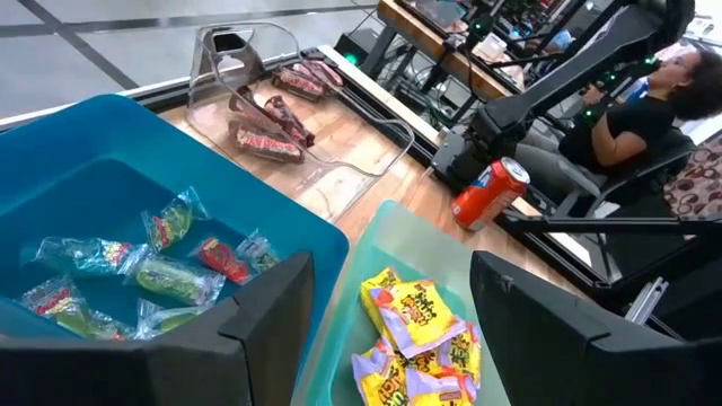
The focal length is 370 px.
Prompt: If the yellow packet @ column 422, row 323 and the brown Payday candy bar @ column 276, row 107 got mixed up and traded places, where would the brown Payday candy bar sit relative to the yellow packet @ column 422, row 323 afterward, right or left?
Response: right

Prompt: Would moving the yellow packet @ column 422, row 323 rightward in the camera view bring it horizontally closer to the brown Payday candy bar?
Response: no

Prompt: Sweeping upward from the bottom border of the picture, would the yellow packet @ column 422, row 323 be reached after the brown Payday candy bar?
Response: no

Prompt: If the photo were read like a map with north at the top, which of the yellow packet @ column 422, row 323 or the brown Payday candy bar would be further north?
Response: the brown Payday candy bar

